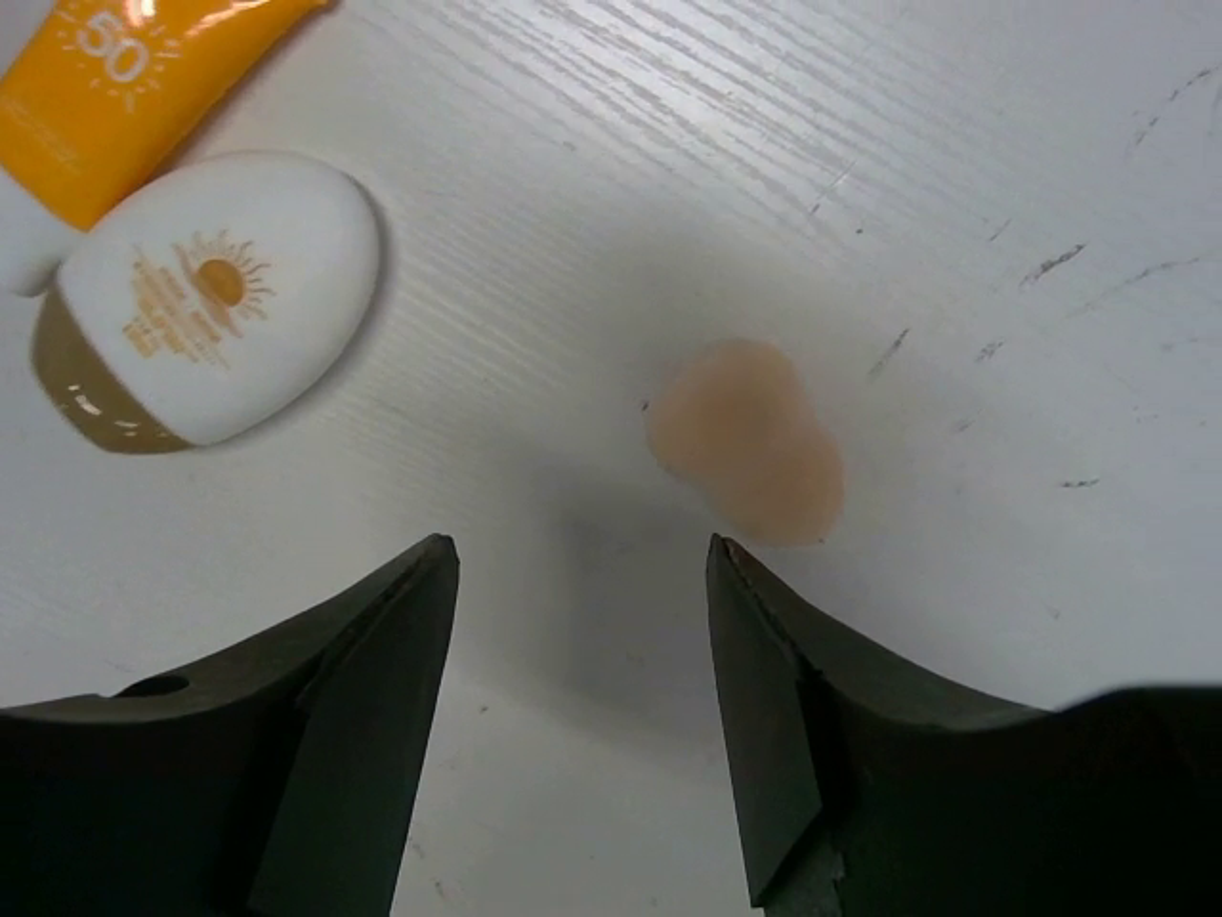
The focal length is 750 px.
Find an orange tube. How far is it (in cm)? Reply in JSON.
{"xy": [117, 77], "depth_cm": 17.1}
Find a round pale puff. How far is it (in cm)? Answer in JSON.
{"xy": [736, 428], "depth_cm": 16.9}
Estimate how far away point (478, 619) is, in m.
0.23
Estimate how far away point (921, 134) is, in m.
0.17
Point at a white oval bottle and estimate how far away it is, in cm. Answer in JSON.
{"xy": [205, 304], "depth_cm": 18.0}
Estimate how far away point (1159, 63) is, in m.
0.17
